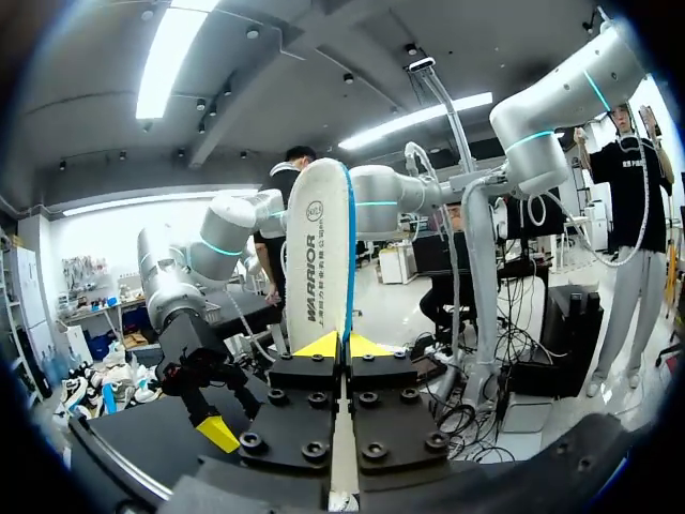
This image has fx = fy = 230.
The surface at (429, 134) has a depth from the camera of 4.4 m.
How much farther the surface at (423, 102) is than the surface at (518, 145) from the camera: 3.1 m.
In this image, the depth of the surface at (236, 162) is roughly 4.4 m.
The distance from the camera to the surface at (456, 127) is 0.7 m.
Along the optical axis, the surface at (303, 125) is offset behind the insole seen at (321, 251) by 3.8 m.
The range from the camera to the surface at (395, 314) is 2.8 m.
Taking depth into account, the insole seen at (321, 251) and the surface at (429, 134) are 5.5 m apart.
